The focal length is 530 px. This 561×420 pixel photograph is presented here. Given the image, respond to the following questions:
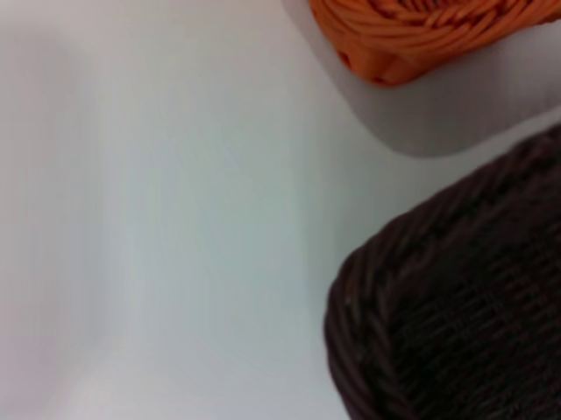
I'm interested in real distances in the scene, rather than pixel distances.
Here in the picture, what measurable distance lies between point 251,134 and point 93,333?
4.61 inches

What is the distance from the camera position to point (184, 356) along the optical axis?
236mm

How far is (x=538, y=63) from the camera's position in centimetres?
28.9

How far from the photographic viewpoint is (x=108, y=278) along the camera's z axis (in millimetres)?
239

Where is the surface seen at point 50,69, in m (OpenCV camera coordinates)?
(-0.113, -0.068, 0.257)

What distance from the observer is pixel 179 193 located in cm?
25.2

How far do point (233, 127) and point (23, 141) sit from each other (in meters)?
0.10

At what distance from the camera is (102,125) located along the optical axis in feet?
0.83

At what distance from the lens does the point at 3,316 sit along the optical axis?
231 millimetres

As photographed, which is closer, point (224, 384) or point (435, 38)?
point (435, 38)

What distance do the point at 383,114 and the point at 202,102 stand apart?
9.2cm

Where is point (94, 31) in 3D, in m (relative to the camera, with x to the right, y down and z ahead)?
(-0.094, -0.089, 0.264)

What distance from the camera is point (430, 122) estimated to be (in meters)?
0.28

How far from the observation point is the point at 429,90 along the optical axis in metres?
0.28

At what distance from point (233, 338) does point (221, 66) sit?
0.13 meters

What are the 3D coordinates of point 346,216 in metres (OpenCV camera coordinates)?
(0.030, 0.003, 0.259)

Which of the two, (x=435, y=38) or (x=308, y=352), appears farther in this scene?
(x=308, y=352)

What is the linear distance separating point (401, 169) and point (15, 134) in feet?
0.61

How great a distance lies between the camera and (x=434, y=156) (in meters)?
0.27

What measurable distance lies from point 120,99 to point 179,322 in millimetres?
111

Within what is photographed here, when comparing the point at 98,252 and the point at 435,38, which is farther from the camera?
the point at 98,252
